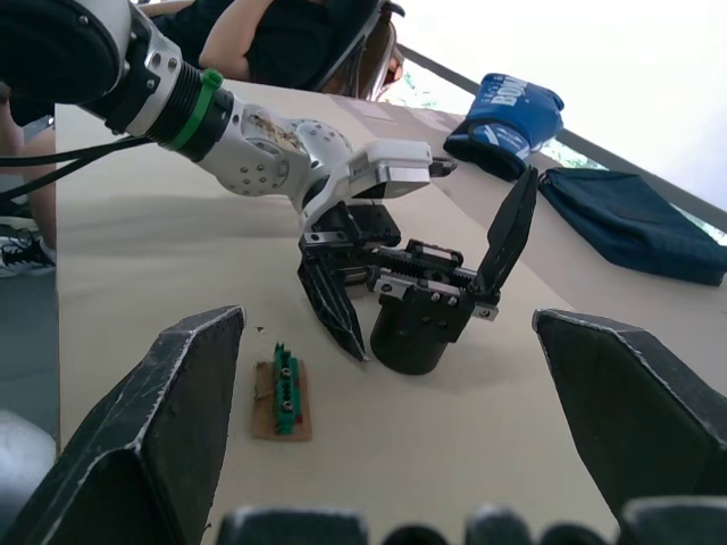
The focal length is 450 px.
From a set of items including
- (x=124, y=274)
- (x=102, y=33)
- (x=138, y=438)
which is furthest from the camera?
(x=124, y=274)

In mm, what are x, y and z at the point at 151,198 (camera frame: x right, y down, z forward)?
(-173, -58, 356)

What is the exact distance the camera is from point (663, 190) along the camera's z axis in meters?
0.830

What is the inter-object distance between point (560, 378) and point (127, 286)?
0.257 metres

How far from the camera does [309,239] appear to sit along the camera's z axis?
0.900 ft

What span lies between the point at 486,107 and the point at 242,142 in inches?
21.76

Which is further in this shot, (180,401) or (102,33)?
(102,33)

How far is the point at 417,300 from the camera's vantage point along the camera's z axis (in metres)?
0.242

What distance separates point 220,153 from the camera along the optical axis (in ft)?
0.992

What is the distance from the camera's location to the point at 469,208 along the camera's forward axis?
0.529m

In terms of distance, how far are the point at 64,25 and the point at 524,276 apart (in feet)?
1.263

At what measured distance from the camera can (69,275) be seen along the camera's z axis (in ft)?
0.868

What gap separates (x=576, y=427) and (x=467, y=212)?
0.445 metres

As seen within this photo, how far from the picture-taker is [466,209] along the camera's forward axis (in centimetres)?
52.6

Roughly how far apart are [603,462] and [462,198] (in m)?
0.493

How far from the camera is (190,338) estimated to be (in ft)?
0.242

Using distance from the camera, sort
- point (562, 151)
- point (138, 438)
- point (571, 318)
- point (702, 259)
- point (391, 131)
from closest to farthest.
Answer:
point (138, 438), point (571, 318), point (702, 259), point (391, 131), point (562, 151)

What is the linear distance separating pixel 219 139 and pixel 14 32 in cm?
11.5

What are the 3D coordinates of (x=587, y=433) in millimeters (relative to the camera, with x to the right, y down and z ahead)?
(42, 31, 85)

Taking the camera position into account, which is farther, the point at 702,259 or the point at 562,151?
the point at 562,151

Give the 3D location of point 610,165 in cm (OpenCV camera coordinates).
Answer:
(48.8, -21.2, 89.5)

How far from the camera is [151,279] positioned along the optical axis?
28.1 centimetres

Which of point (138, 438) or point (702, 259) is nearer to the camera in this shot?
point (138, 438)
